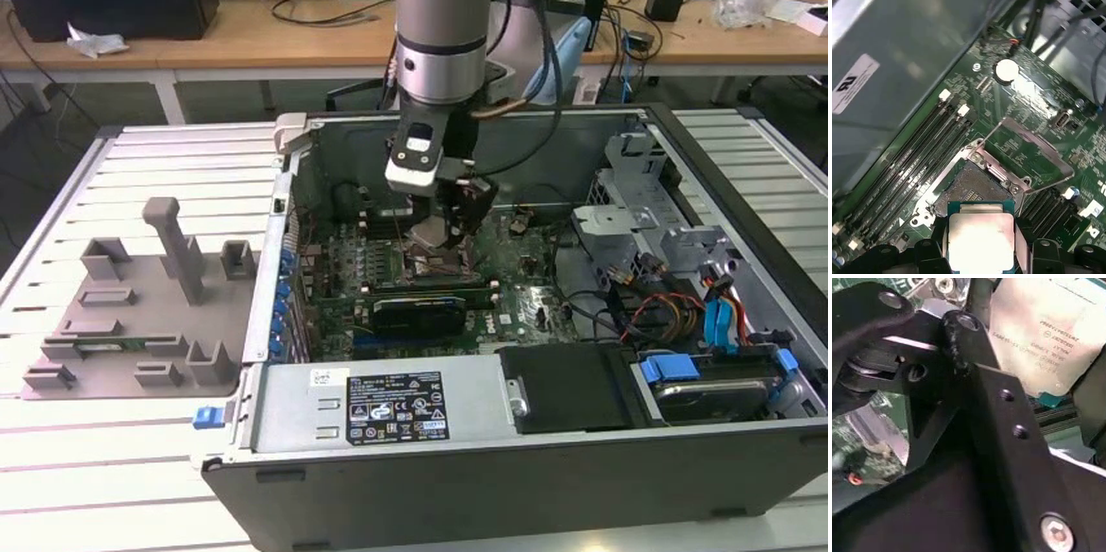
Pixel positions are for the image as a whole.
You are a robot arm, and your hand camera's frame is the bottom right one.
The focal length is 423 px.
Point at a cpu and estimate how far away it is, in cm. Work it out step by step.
Position in the image: (1055, 334)
Edges: (991, 293), (1096, 356)
Apparent size = sqrt((1096 - 991)**2 + (356 - 293)**2) = 122 px
Real size ~ 4.3 cm
Distance = focal length * real size / apparent size = 423 * 4.3 / 122 = 14.9 cm
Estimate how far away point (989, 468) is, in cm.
7.2
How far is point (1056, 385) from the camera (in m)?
0.156
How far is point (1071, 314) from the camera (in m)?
0.141
